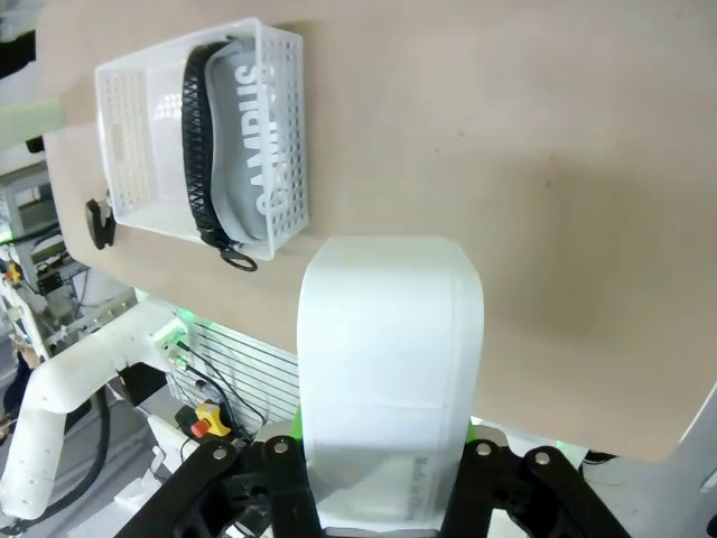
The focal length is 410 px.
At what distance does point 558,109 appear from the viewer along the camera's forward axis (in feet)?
0.840

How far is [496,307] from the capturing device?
0.366 meters

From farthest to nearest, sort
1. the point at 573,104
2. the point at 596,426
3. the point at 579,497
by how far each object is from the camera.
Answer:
the point at 596,426, the point at 573,104, the point at 579,497

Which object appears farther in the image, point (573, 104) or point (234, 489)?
point (573, 104)

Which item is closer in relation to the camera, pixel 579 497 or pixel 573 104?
pixel 579 497

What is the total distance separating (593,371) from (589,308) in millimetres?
70

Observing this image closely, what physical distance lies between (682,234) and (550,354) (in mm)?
170

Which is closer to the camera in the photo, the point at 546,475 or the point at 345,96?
the point at 546,475

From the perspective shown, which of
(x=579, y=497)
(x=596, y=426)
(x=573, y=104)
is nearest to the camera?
(x=579, y=497)

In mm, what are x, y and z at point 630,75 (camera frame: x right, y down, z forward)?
(196, -145, 214)

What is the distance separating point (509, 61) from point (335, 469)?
0.290 meters

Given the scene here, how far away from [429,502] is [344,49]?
13.42 inches

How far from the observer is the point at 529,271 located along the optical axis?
0.331 meters

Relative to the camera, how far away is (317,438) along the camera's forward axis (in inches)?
4.05

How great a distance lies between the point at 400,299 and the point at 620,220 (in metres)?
0.268

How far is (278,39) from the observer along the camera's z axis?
291 millimetres

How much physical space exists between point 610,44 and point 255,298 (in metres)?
0.493

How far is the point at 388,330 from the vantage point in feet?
0.308

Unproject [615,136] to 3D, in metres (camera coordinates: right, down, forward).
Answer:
(0.192, -0.106, 0.242)

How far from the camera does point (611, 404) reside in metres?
0.338

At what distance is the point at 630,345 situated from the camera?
305 mm

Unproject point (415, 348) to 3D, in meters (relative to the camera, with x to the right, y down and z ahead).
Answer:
(0.015, 0.015, 0.094)

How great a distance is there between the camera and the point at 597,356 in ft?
1.076
